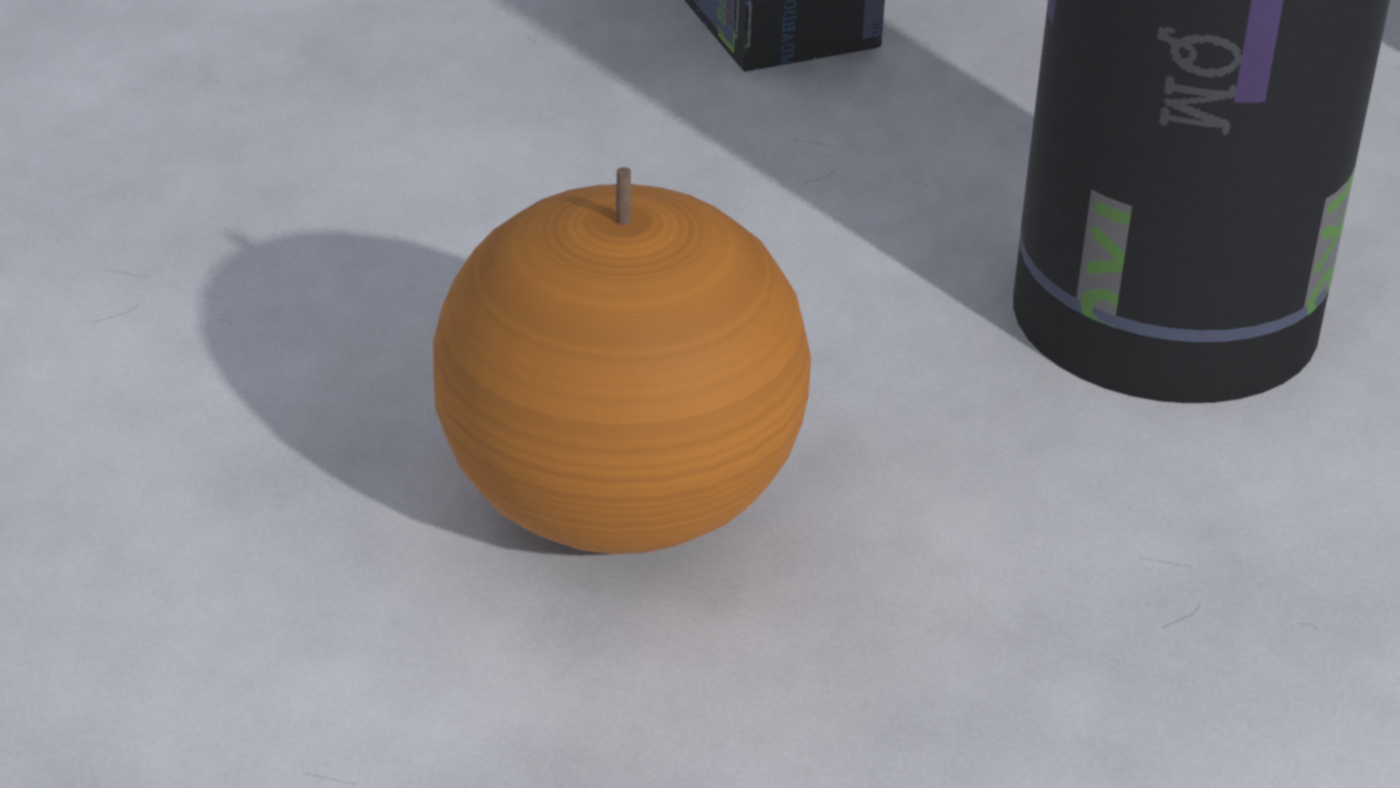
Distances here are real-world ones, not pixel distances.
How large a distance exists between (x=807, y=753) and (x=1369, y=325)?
0.176 meters

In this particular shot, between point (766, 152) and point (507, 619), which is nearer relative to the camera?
point (507, 619)

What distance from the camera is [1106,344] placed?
0.508 meters

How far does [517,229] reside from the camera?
0.448 m

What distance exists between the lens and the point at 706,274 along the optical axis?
437 mm

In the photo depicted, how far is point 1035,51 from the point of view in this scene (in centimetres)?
62.4

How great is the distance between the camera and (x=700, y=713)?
43.5cm

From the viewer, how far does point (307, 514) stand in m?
0.475

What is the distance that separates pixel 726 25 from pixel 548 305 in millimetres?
199

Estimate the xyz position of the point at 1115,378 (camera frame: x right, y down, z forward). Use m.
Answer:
(0.082, -0.003, 0.511)

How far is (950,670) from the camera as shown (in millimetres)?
446

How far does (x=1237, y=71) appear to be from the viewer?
1.527 ft

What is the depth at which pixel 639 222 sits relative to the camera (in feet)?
1.453

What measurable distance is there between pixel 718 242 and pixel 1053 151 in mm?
88

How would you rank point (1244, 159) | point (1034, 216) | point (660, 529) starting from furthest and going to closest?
point (1034, 216), point (1244, 159), point (660, 529)

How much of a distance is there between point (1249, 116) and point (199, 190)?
0.229 metres

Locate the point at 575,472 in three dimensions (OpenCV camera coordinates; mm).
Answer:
(-21, 13, 434)

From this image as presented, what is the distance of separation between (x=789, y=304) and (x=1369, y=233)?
0.173 meters

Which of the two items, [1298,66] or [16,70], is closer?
[1298,66]

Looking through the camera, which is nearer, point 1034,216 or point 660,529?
point 660,529

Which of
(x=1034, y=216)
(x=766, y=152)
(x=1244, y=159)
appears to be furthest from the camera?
(x=766, y=152)

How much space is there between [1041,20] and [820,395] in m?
0.169

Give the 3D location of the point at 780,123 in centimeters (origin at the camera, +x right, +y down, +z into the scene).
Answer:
(1.9, -6.2, 59.3)
